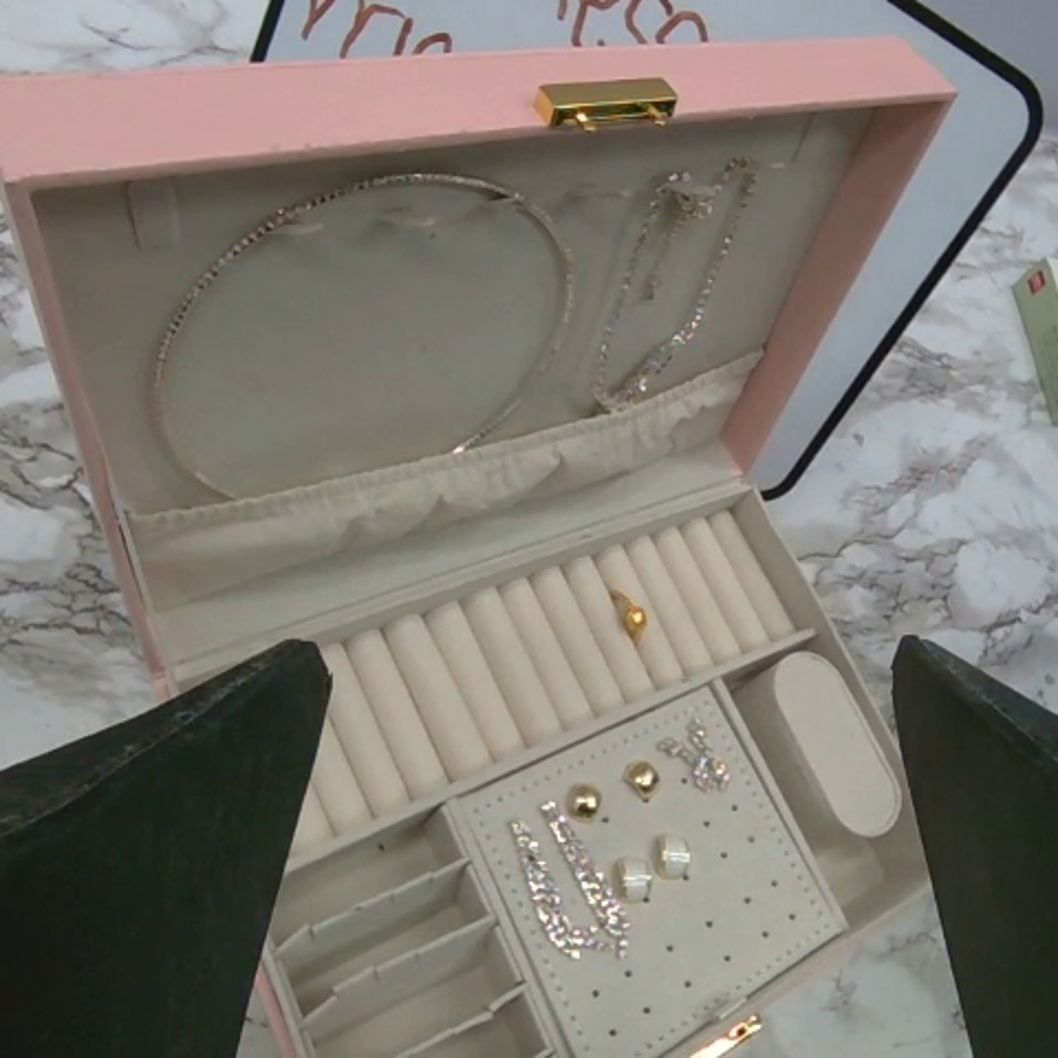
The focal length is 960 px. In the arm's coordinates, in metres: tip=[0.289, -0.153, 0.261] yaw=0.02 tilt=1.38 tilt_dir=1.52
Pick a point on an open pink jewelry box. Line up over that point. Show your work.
Open pink jewelry box: pixel (371, 100)
Where the gripper would land: (409, 856)
Gap right in the picture ≈ -0.051 m
Gap up in the picture ≈ 0.108 m
Picture right, in the arm's axes = (cos(yaw), sin(yaw)) = (cos(0.02), sin(0.02)) = (1.000, 0.020)
Picture up, in the arm's axes = (-sin(yaw), cos(yaw)) = (-0.020, 1.000)
Move = gap right × picture right + gap up × picture up = -0.051 × (1.000, 0.020) + 0.108 × (-0.020, 1.000) = (-0.053, 0.107) m
Goal = tip + move = (0.289, -0.153) + (-0.053, 0.107) = (0.236, -0.046) m
Length of the move = √((-0.053)² + 0.107²) = 0.119 m
Lined up before the move (within 0.02 m)? 0.119 ≥ 0.02, so no
